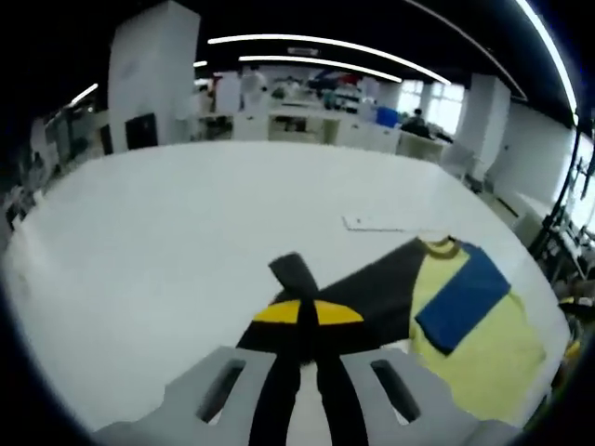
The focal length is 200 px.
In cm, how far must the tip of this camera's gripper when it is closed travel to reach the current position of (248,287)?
15.4

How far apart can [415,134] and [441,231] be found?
243.4 centimetres

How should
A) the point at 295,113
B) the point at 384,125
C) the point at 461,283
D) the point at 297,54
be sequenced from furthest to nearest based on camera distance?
the point at 297,54, the point at 384,125, the point at 295,113, the point at 461,283

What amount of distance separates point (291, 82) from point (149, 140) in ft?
15.583

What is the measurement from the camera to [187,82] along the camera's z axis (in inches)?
78.01

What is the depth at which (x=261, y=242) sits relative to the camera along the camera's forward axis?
32.5cm

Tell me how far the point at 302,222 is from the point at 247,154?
43.4cm

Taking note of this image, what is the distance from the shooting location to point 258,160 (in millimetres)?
639

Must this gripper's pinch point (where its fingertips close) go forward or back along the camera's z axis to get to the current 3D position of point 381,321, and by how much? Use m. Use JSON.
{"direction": "forward", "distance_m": 0.093}

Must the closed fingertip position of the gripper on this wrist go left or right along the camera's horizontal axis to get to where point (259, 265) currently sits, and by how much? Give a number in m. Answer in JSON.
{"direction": "left", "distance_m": 0.065}

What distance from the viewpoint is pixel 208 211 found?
1.249 ft

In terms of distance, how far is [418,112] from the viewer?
363.3cm

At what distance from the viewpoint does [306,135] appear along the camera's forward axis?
13.602 ft

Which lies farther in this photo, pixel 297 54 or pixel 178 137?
pixel 297 54

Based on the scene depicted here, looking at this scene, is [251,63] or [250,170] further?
[251,63]

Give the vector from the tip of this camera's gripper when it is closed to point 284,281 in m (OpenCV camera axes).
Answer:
(-0.011, -0.007, 0.007)

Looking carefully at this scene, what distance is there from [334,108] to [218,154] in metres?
5.259

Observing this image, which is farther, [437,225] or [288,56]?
[288,56]

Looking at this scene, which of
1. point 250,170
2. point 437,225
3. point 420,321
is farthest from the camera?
point 250,170

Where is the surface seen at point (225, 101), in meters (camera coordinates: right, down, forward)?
(-0.865, -1.265, 1.753)

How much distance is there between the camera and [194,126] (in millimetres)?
2244

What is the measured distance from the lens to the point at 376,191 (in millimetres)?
527

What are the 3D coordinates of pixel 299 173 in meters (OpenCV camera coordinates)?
(-0.015, -0.133, 0.575)

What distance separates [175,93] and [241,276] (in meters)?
2.833

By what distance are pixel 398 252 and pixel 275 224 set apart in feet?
0.769

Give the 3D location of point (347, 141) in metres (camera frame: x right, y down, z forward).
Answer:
(0.481, -0.872, 2.103)

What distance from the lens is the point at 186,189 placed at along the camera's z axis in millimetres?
447
